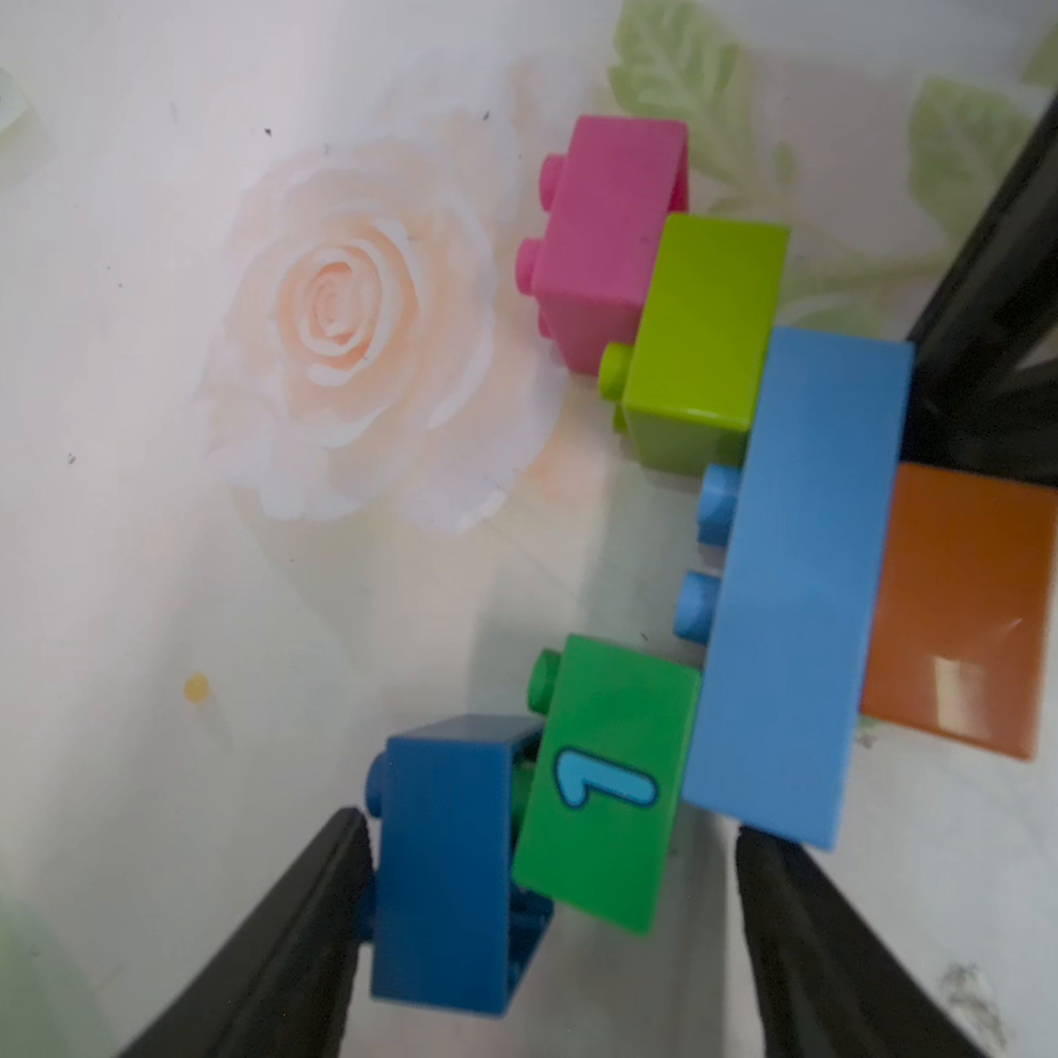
- As a shutter curtain closes across the frame starting from the left, which is hidden last, the orange brick near <968, 558> or the green brick near <615, 700>?
A) the green brick B) the orange brick
- B
- If a scanner swept across the photo starting from its right edge, which would it reach first, the green brick near <615, 700> or the orange brick near <968, 558>?
A) the orange brick B) the green brick
- A
